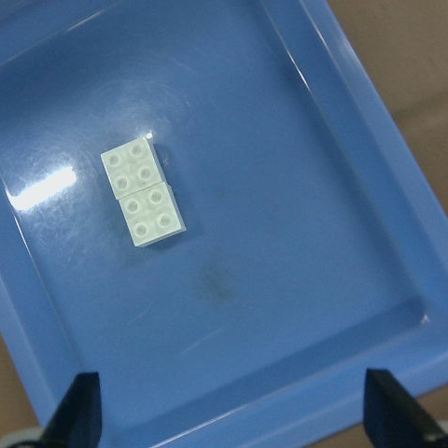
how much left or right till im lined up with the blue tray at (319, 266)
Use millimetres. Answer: Best guess: 64 millimetres right.
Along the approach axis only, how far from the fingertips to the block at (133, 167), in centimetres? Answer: 12.5 centimetres.
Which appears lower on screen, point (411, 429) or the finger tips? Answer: Point (411, 429) is lower in the frame.
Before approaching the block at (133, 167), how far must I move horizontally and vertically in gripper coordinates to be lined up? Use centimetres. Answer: Go 5.3 centimetres left and 8.0 centimetres up.
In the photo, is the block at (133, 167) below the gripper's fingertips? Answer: No.
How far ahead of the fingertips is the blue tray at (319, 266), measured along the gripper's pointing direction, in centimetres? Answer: Still 11.6 centimetres.
